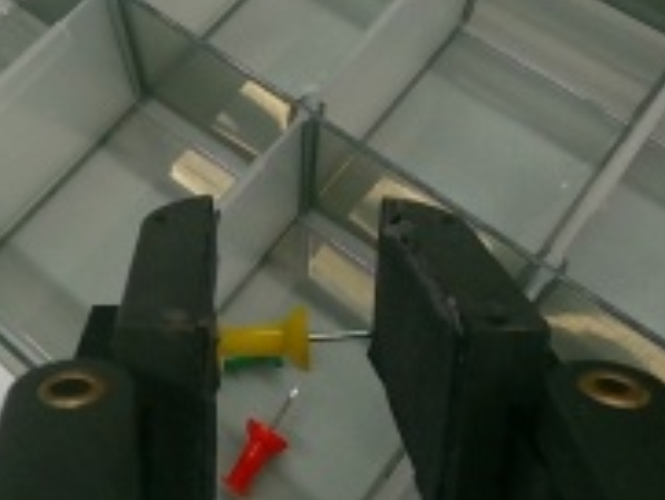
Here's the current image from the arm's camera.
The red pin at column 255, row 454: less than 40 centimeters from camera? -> yes
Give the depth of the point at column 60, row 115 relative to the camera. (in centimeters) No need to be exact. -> Somewhere near 16 centimeters.
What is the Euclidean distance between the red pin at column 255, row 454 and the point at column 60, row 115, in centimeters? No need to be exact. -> My estimate is 8 centimeters.
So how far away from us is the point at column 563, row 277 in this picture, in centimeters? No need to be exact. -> I'd estimate 13 centimeters.
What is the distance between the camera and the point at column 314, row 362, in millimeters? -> That's 165 millimeters.
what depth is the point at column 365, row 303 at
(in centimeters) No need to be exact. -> Roughly 17 centimeters from the viewpoint.
